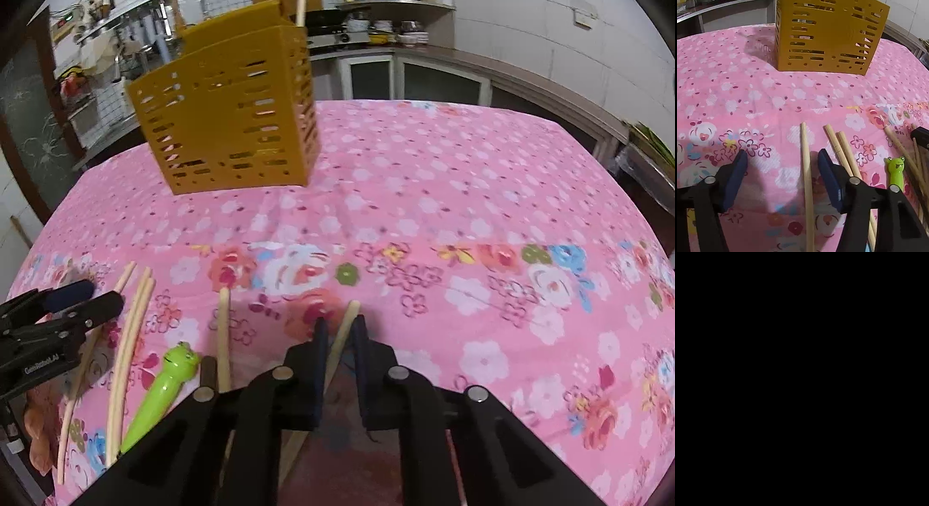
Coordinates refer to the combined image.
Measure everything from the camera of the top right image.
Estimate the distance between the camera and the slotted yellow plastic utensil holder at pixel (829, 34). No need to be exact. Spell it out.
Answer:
Sixteen centimetres.
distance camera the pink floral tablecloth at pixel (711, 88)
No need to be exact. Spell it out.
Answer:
Fifteen centimetres.
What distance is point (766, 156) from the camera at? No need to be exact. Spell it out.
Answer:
Twelve centimetres.
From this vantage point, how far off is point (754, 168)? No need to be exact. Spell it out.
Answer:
Eleven centimetres.
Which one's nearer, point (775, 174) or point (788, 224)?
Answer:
Point (788, 224).
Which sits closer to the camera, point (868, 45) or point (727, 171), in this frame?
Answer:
Point (727, 171).
